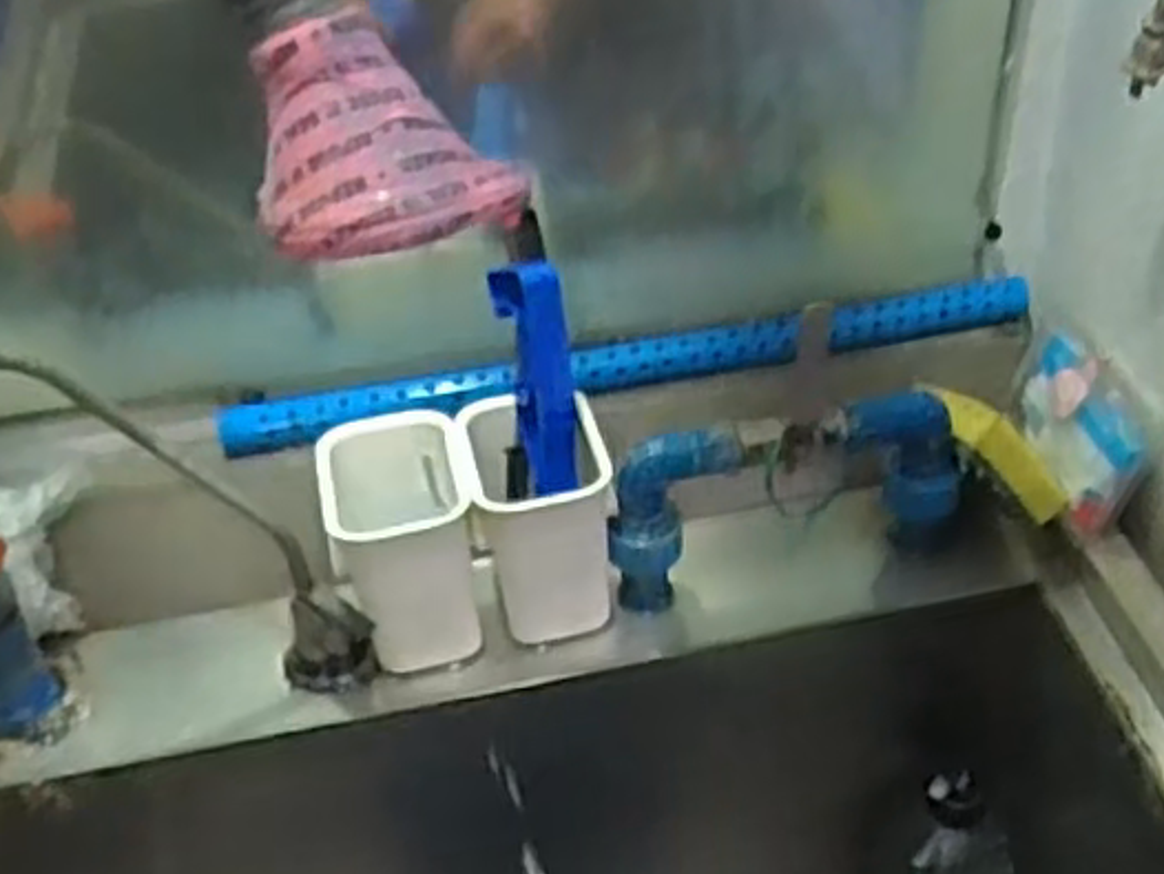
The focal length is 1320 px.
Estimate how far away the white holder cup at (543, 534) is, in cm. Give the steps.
Edge pixels: (508, 394), (576, 638)
Actual size ≈ 13.9 cm
Apparent size = √((576 - 508)² + (638 - 394)²) = 253 px
Depth = focal length × actual size / apparent size = 1320 × 13.9 / 253 = 72.5 cm
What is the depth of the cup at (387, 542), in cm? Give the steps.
Edge pixels: (374, 417), (435, 670)
Actual size ≈ 13.7 cm
Apparent size = √((435 - 374)² + (670 - 417)²) = 260 px
Depth = focal length × actual size / apparent size = 1320 × 13.7 / 260 = 69.6 cm
